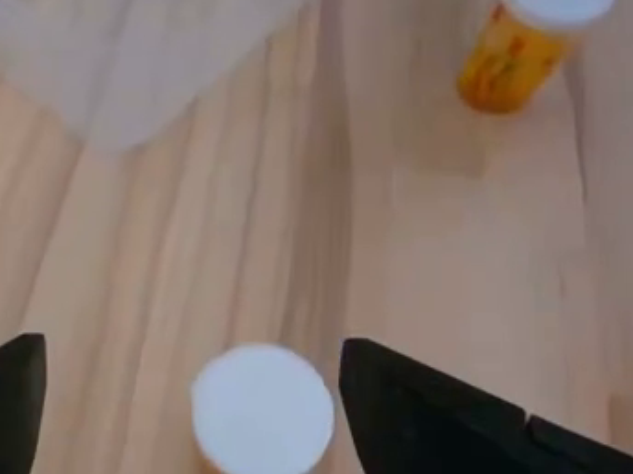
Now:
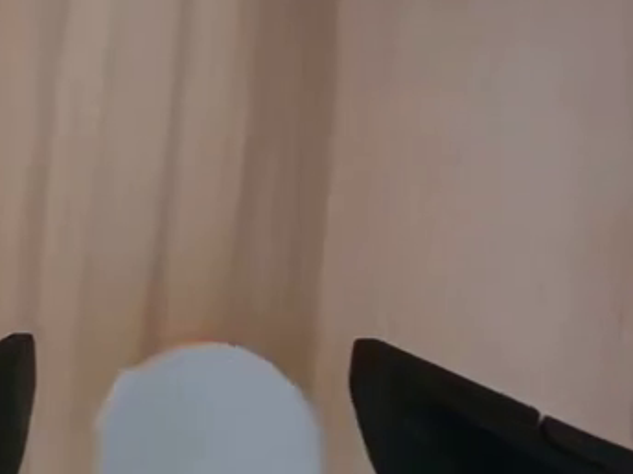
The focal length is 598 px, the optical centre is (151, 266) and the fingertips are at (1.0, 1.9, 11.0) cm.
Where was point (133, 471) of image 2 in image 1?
[216, 413]
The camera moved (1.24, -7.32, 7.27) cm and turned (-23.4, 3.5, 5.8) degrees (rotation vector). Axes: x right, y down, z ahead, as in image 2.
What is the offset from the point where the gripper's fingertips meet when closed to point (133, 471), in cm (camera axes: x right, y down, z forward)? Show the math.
Same point in image 1: (216, 413)
Lens distortion: small
With the camera's turn undone = (216, 413) rotated by (23.4, -3.5, -5.8) degrees = (180, 160)
Shift in y = 160 - 471 = -311 px
Pixels from centre = 160 - 266 = -106 px
Depth = (focal length * move down - pixels from centre * move ahead) / shift = (598 * (-7.32) - (-106) * 7.27) / (-311) = (-4377.36 - (-770.62)) / (-311) = -3606.74 / (-311) = 11.6 cm
Right of the camera = (x - centre x) * depth / focal length = (133 - 151) * 11.6 / 598 = -0.3 cm
Down from the camera = (y - centre y) * depth / focal length = (471 - 266) * 11.6 / 598 = 4.0 cm
Offset = (right, down, depth) - fingertips = (-0.3, 4.0, 11.6) - (1.0, 1.9, 11.0) = (-1.3, 2.1, 0.6) cm
Between the fingers? no
